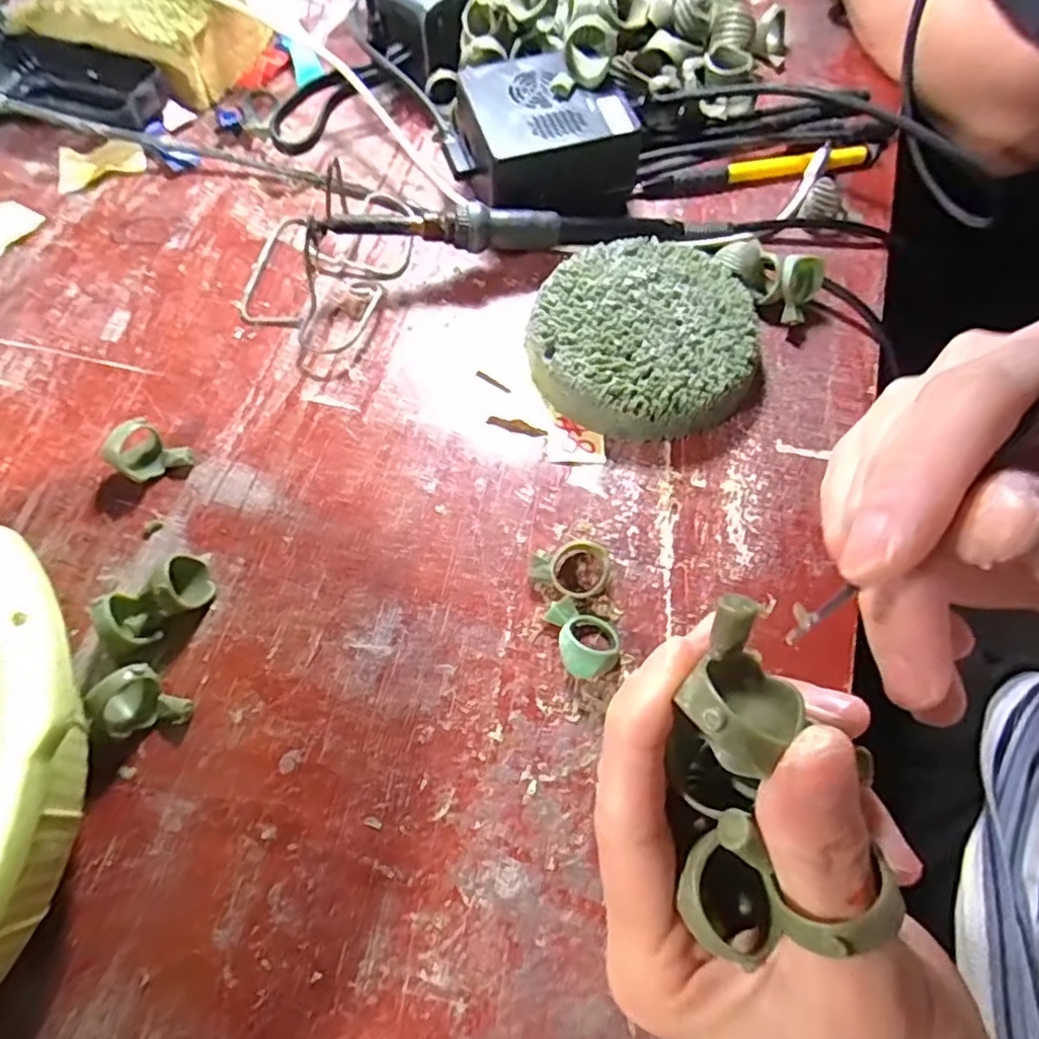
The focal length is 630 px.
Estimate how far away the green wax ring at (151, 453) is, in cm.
27.1
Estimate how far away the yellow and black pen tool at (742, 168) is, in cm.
35.0
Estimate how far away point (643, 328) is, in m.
0.28
